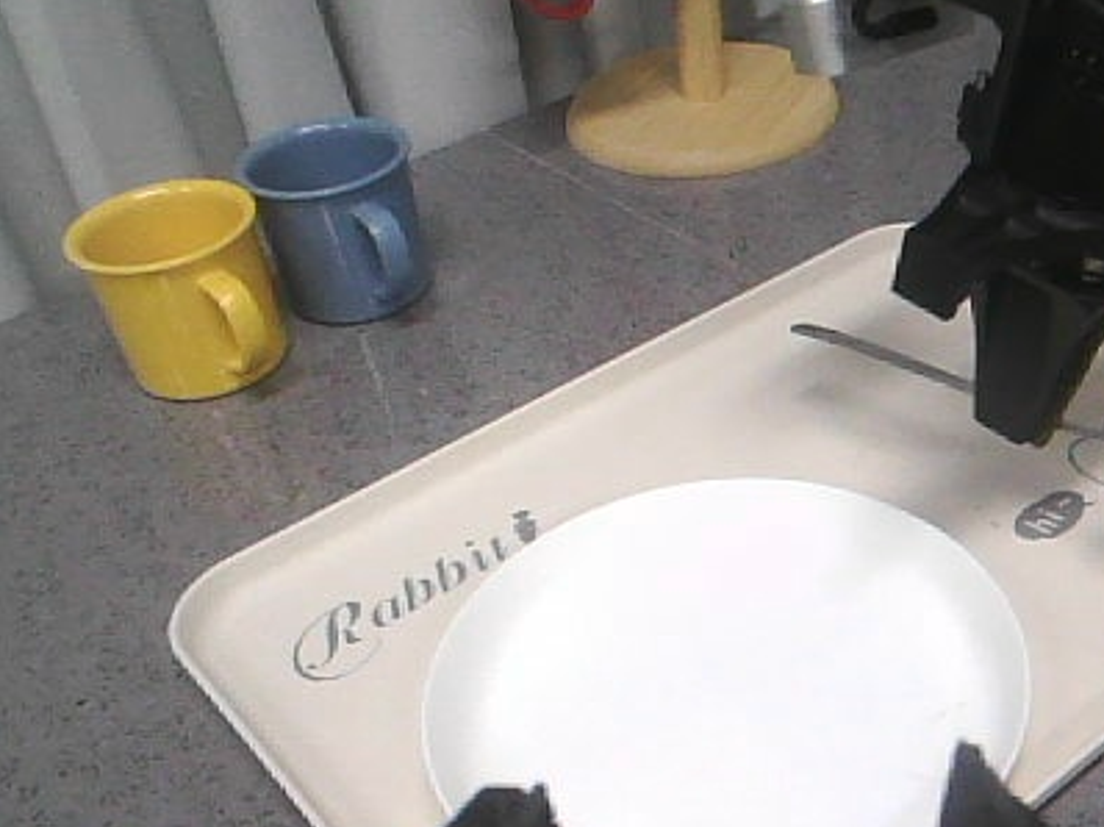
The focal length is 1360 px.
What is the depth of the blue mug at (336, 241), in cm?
61.6
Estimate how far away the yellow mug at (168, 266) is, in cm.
57.7
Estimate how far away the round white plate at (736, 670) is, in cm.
40.2
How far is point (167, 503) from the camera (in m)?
0.530
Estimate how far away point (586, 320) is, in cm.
60.8
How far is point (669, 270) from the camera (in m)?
0.636
